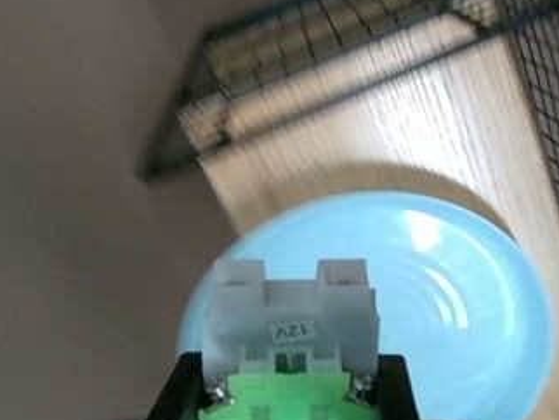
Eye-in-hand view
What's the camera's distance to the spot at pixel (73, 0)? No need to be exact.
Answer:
Depth: 43 centimeters.
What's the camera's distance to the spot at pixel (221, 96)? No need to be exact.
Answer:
Depth: 30 centimeters.
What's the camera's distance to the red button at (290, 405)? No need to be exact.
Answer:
Depth: 14 centimeters.
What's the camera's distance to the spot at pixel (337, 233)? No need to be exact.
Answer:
Depth: 32 centimeters.
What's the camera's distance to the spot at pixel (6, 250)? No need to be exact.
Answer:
Depth: 51 centimeters.
